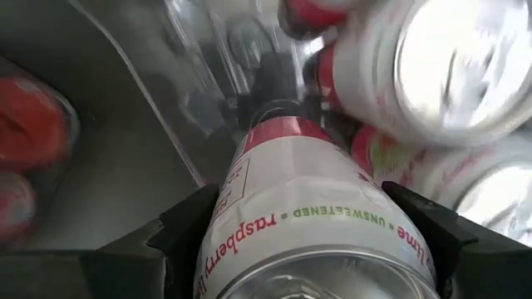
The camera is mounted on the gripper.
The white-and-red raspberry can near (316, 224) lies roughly 2 in from the fingertips.
